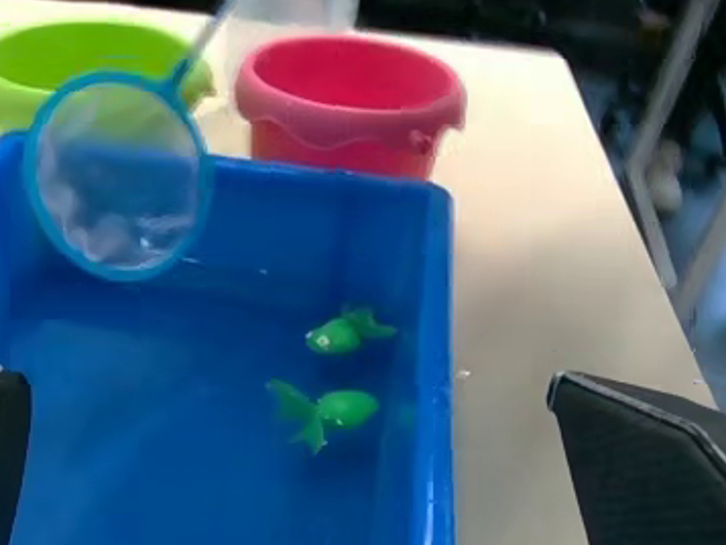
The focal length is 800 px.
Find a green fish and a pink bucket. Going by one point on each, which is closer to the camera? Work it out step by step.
Green fish: at (344, 407), depth ~ 29.4 cm
Pink bucket: at (322, 82), depth ~ 42.5 cm
Compare the depths: 29.4 < 42.5
Closer to the camera: green fish
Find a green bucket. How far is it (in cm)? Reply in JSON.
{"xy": [23, 66], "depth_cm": 41.9}
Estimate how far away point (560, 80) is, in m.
0.646
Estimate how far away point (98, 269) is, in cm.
28.7
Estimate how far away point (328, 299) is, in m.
0.350
